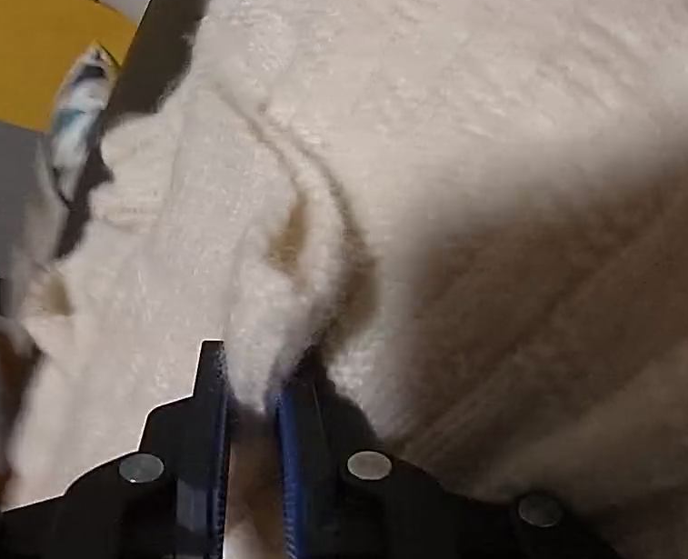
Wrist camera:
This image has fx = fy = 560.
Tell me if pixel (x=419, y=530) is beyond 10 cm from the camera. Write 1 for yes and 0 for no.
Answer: 0
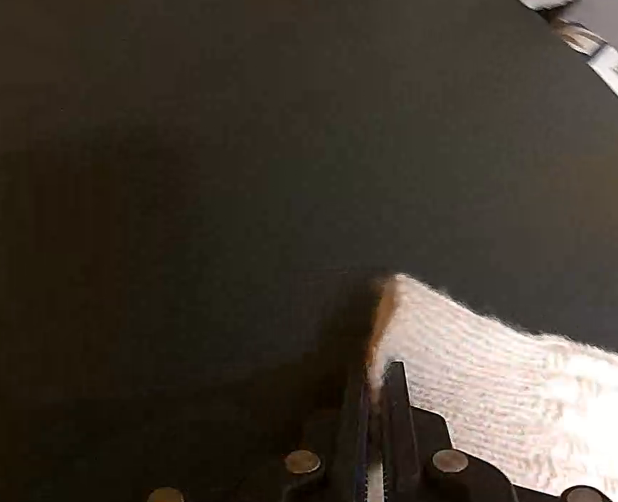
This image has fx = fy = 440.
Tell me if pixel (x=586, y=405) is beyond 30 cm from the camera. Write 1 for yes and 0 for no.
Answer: 0
